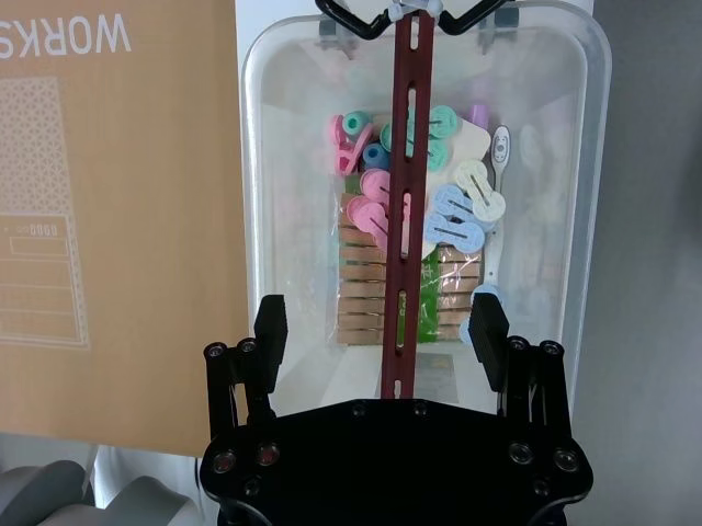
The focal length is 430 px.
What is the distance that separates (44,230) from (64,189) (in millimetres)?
61

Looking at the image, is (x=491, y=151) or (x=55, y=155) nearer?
(x=491, y=151)

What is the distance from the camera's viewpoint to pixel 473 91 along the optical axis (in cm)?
33.0

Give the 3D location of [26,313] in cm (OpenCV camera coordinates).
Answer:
(-40.9, 6.4, 54.1)

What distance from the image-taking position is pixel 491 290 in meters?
0.37

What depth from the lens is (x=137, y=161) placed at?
0.47 metres

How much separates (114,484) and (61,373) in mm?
275

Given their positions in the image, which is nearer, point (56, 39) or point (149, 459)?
point (56, 39)

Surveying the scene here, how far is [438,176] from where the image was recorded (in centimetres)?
33.6

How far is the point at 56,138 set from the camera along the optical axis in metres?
0.48

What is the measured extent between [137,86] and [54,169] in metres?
0.14

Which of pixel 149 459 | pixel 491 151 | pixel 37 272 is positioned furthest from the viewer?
pixel 149 459

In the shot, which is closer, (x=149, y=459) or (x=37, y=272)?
(x=37, y=272)

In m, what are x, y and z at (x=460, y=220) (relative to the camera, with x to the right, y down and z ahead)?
(0.089, -0.034, 0.345)

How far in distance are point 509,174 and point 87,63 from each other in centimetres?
44.5

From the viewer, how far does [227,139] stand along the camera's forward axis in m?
0.44

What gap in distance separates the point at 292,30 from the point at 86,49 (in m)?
0.31

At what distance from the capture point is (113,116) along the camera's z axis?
0.46 metres

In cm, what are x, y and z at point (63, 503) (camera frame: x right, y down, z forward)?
(-41.2, 34.6, 61.4)

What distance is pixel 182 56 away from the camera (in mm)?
433

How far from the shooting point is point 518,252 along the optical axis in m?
0.36

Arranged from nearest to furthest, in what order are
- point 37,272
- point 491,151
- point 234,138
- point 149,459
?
point 491,151, point 234,138, point 37,272, point 149,459

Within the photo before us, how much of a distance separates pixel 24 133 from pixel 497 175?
51.4cm
